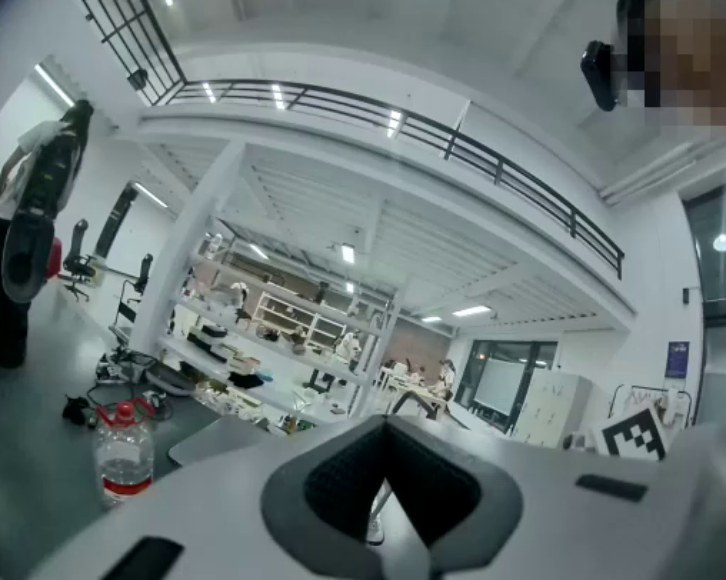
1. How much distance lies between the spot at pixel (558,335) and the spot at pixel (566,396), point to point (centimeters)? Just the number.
142.6
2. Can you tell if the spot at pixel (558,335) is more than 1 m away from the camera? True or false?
true
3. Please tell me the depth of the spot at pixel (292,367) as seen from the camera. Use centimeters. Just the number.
474.4
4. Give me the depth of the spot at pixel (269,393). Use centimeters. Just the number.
160.9
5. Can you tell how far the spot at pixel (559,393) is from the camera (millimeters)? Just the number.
2157
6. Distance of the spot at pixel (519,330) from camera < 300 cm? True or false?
false
